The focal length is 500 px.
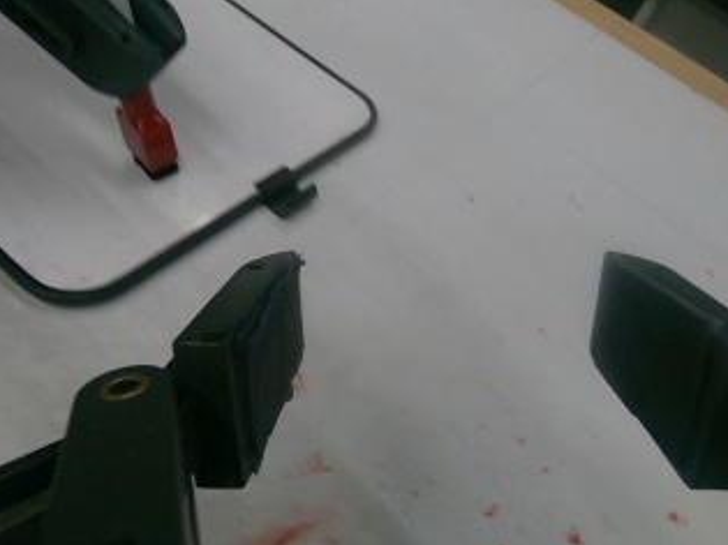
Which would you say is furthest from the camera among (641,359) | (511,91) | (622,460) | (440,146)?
(511,91)

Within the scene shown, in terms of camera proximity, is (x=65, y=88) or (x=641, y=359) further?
(x=65, y=88)

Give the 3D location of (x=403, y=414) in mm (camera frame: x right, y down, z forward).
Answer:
(13, 45, 160)

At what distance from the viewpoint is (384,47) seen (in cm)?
27.7

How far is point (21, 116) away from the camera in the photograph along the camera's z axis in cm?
19.4

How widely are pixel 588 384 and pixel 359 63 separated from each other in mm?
192

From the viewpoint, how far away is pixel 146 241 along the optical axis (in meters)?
0.17

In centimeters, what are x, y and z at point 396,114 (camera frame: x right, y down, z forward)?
(1.6, -7.7, 24.5)

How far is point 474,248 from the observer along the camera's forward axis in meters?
0.21

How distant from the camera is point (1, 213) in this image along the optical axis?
0.17 meters

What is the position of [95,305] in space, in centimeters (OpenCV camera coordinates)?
(-8.2, 1.0, 16.1)

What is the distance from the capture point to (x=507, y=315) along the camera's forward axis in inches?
7.46

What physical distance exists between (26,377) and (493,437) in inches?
5.44

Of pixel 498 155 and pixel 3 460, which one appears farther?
pixel 498 155

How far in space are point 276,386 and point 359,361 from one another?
8.1 centimetres

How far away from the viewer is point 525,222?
221mm

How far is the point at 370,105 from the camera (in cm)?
24.0

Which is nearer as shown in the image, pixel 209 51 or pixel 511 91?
pixel 209 51

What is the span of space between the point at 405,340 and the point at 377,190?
0.232ft

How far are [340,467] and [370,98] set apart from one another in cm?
17.5

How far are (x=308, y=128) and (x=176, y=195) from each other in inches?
2.61

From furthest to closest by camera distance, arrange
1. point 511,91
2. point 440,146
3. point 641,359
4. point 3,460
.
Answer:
point 511,91 → point 440,146 → point 3,460 → point 641,359

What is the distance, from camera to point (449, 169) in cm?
23.1
